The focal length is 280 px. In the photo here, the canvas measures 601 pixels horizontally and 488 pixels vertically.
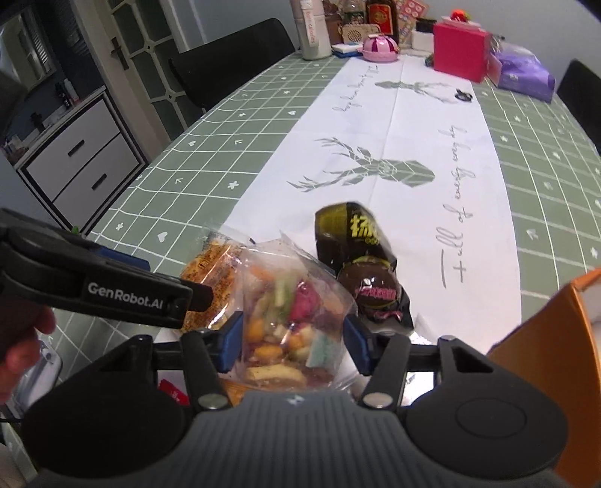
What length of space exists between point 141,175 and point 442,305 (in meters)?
0.447

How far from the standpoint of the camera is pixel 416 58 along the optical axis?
0.536 m

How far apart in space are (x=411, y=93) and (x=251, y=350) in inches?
18.99

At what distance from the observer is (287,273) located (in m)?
0.140

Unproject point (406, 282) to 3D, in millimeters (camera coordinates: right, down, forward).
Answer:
(86, 22, 210)

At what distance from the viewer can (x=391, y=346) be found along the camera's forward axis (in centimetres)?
8.6

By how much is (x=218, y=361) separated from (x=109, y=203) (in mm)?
1963

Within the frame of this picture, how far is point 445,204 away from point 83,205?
74.55 inches

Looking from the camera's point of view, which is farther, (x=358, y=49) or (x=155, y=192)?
(x=358, y=49)

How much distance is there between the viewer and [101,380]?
5.4 cm

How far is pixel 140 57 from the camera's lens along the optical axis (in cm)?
113.8

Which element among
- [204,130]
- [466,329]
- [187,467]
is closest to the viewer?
[187,467]

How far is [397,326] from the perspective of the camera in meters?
0.175

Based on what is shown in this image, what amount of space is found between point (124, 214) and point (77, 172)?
150.2 cm

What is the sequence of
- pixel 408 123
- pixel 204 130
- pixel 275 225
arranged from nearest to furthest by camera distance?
1. pixel 275 225
2. pixel 408 123
3. pixel 204 130

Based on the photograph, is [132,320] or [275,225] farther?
[275,225]

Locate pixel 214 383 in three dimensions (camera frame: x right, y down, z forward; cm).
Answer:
(-2.1, 3.2, 6.3)

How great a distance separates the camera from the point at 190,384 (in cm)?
6.2

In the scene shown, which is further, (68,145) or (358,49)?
(68,145)

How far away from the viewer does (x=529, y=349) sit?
95mm

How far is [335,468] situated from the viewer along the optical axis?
0.122 ft

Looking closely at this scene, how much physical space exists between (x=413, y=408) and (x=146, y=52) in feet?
5.827

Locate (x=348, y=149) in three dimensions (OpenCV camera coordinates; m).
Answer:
(0.063, -0.129, 0.326)
